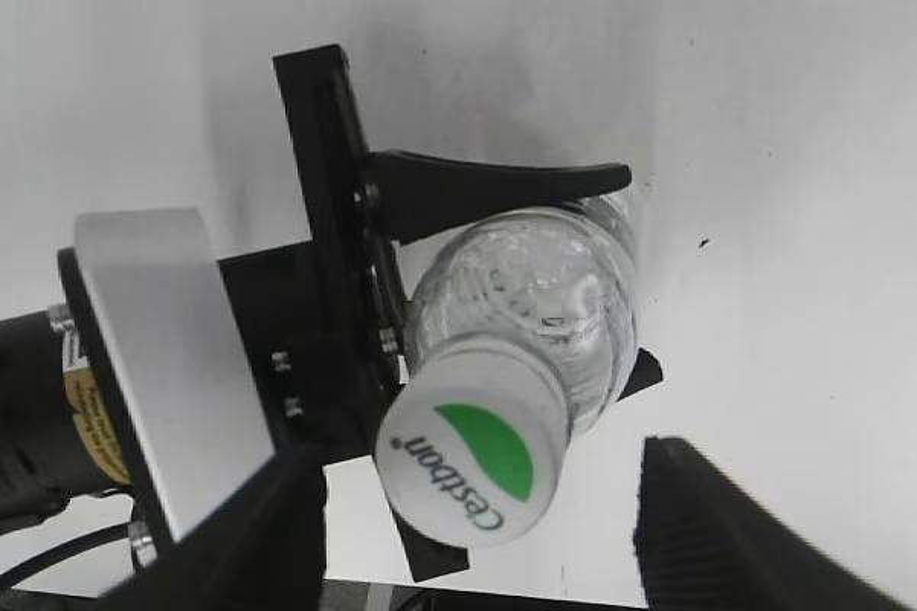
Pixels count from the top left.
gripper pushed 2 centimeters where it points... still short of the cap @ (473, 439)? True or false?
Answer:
false
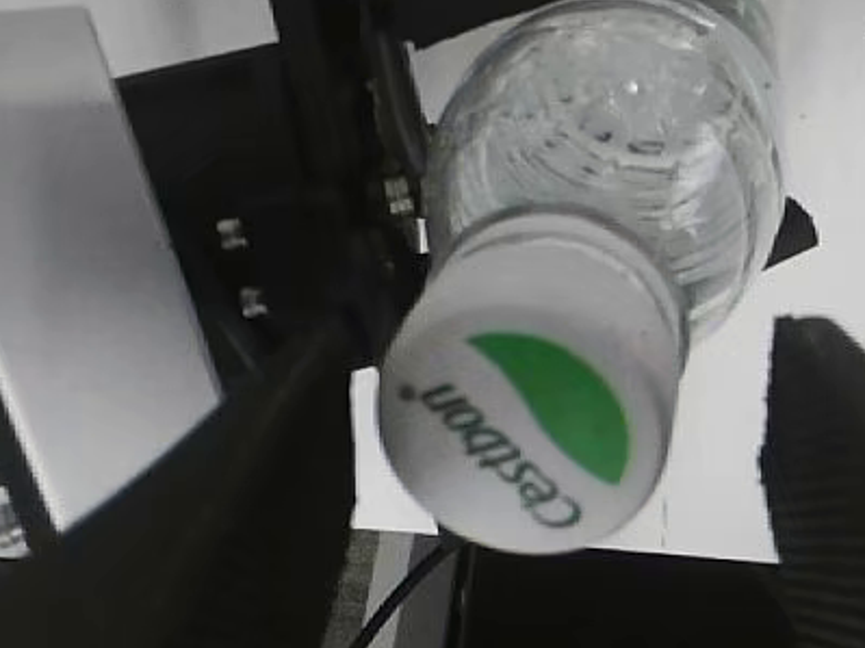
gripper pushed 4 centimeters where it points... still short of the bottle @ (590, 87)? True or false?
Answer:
true
